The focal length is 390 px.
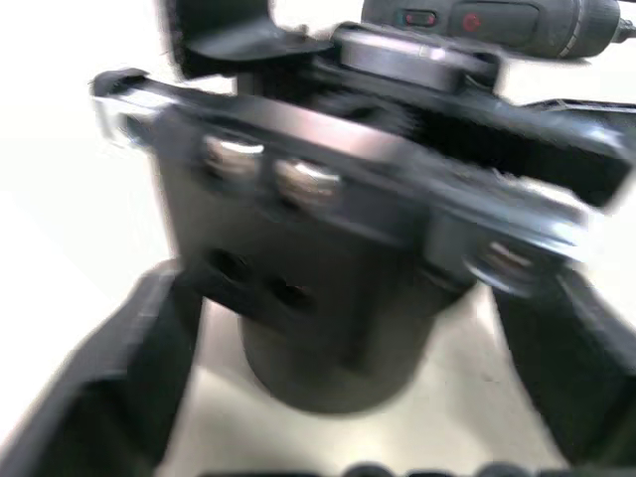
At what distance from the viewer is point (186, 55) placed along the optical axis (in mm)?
72

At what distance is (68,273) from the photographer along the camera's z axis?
0.111 meters

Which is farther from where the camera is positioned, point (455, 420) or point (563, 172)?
point (455, 420)

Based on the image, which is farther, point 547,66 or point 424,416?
point 547,66

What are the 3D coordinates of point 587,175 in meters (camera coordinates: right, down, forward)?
(0.042, -0.009, 0.060)

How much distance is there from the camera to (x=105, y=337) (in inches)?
2.51

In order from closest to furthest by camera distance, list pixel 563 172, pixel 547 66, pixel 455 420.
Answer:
pixel 563 172
pixel 455 420
pixel 547 66

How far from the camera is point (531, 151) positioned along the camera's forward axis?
0.204 feet

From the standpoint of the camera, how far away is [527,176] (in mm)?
65

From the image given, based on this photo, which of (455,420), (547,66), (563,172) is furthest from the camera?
(547,66)

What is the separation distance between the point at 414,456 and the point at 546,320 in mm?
39

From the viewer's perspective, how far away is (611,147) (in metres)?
0.058

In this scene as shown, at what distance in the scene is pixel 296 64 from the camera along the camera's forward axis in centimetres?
7.2

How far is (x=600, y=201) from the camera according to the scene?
62 millimetres

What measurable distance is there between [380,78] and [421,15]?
9.50 inches

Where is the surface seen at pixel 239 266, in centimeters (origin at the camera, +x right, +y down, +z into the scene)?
(-1.3, 0.5, 6.7)

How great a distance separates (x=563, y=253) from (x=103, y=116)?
3.03 inches

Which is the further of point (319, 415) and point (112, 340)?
point (319, 415)

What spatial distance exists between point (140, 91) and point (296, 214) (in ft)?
0.122

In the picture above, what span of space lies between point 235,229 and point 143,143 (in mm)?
24

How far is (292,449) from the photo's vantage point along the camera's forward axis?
83 mm

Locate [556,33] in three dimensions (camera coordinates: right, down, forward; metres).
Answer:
(0.166, -0.139, 0.269)
